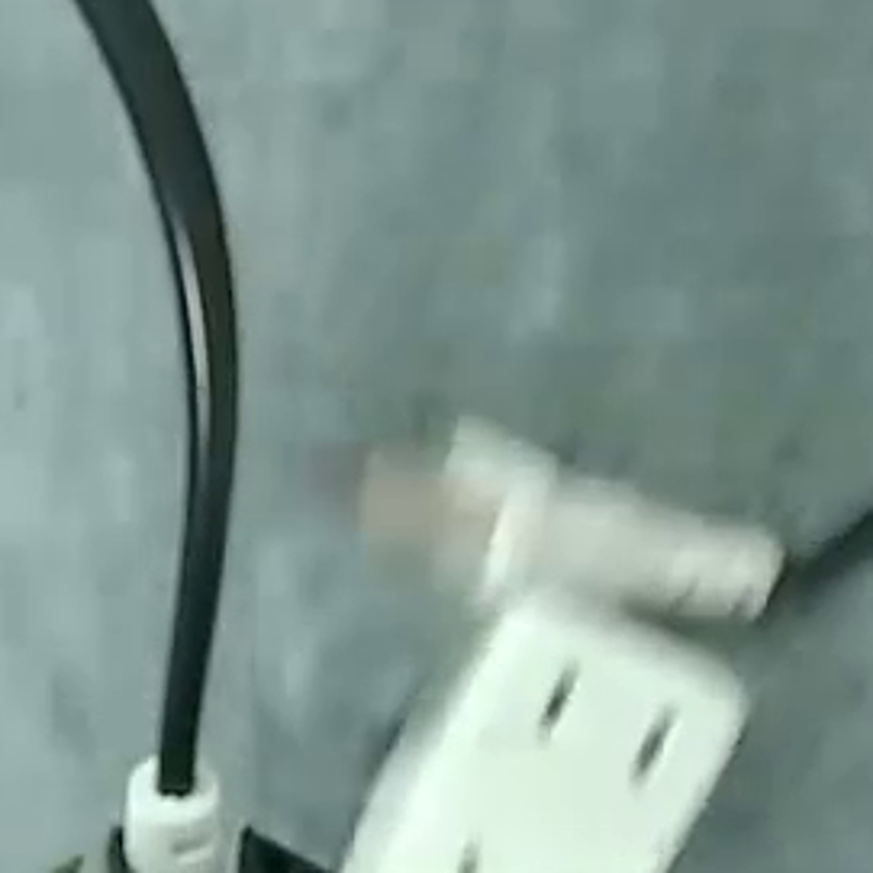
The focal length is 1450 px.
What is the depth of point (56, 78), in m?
0.162
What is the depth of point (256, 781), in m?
0.175
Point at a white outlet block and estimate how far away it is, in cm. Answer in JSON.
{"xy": [536, 806], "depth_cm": 15.7}
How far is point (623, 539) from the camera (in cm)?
15.9
